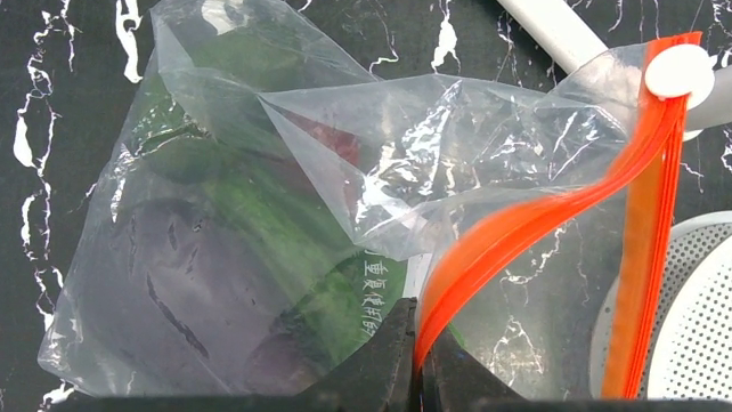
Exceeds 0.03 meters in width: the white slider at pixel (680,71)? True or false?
False
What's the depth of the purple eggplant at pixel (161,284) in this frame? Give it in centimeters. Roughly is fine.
~28 centimeters
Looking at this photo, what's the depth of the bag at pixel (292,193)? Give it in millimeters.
~269 millimeters
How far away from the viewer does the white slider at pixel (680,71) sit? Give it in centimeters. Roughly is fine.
~13 centimeters
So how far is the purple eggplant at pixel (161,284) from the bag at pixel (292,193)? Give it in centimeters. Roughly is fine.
~9 centimeters
